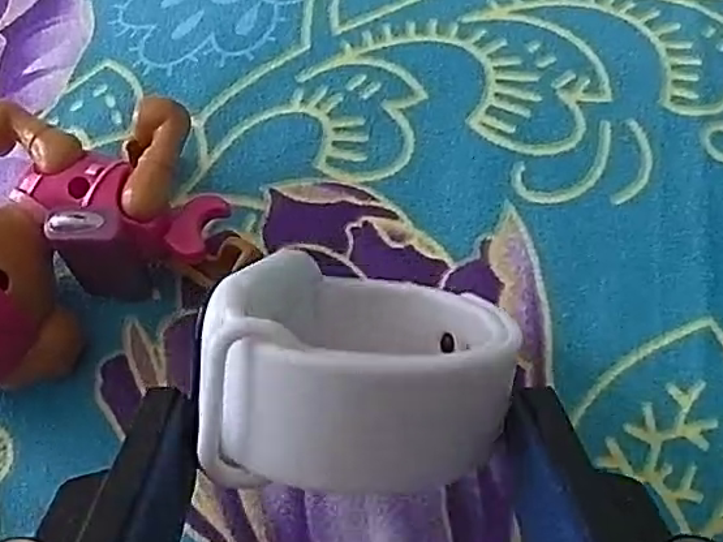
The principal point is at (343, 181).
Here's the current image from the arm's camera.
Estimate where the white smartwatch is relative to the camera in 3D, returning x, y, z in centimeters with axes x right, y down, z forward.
(0.0, 2.4, 10.2)
